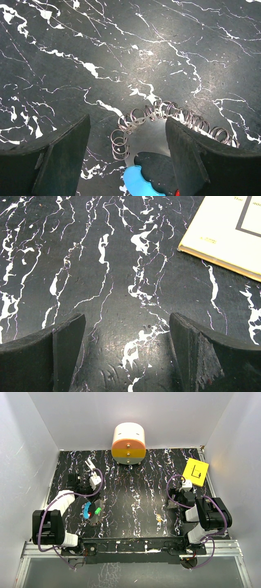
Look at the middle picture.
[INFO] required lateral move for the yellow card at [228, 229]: Right
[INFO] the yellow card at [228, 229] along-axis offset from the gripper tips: 11.8 cm
